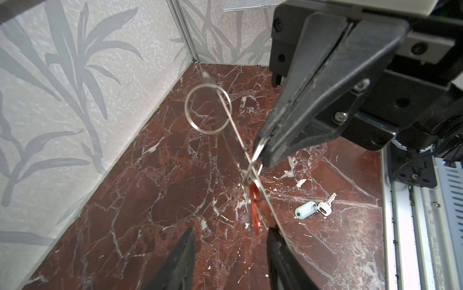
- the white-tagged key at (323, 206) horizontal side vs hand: right
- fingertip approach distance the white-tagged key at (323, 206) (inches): 7.4
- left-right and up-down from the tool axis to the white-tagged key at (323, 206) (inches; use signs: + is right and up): (7.8, -6.8)
